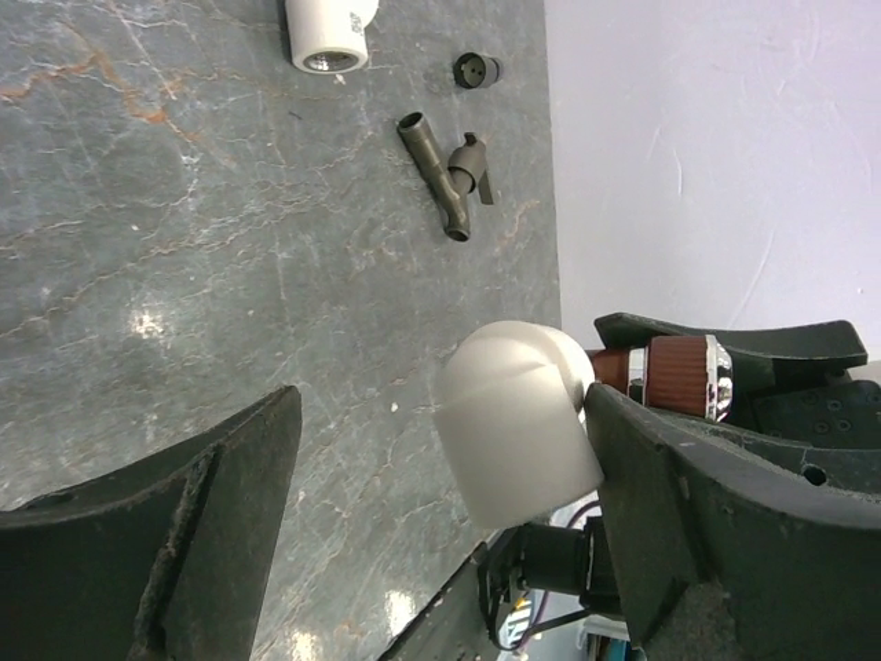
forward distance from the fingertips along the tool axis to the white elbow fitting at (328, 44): 19 centimetres
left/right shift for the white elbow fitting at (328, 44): left by 6 centimetres
